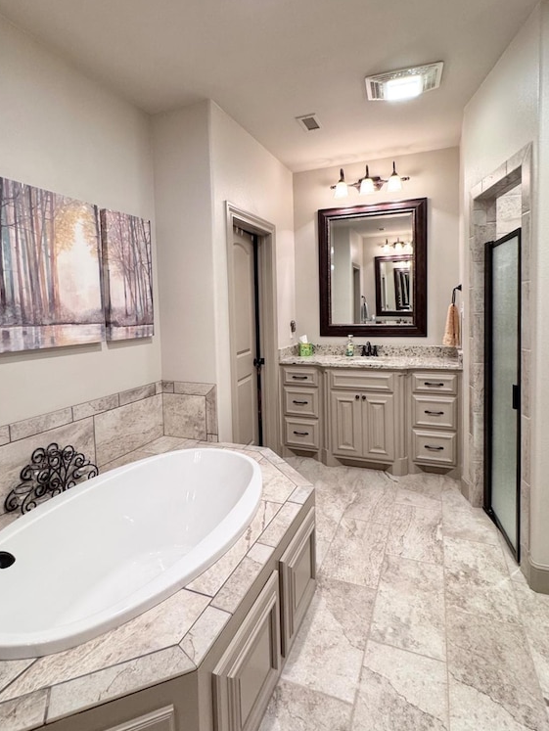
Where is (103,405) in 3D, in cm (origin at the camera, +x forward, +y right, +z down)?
(233, -101, 23)

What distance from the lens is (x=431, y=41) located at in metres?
2.03

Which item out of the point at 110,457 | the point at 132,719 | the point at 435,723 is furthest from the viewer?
the point at 110,457

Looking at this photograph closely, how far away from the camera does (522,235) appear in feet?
6.63

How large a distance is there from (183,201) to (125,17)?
99 cm

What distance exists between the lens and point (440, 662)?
5.45 feet

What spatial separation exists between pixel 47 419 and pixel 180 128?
78.6 inches

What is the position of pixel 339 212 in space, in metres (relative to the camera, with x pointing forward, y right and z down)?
(3.84, 0.63, -1.49)

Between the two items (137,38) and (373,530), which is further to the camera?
(373,530)

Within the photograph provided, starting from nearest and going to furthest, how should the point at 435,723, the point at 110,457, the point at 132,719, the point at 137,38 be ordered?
the point at 132,719
the point at 435,723
the point at 137,38
the point at 110,457

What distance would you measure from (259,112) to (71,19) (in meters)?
1.26

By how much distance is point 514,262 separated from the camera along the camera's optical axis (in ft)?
7.33

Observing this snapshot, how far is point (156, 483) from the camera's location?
2233 mm

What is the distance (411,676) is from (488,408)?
1707 millimetres

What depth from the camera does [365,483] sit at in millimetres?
3314

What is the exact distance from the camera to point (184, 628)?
1120 mm

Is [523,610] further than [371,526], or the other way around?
[371,526]

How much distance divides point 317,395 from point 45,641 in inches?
111

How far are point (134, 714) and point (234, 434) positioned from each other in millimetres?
1960

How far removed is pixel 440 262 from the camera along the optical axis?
358 cm

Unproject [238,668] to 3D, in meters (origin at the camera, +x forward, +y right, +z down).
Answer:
(1.21, -0.11, 0.89)

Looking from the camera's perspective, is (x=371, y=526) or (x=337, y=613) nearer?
(x=337, y=613)

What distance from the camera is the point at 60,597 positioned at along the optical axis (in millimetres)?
1670
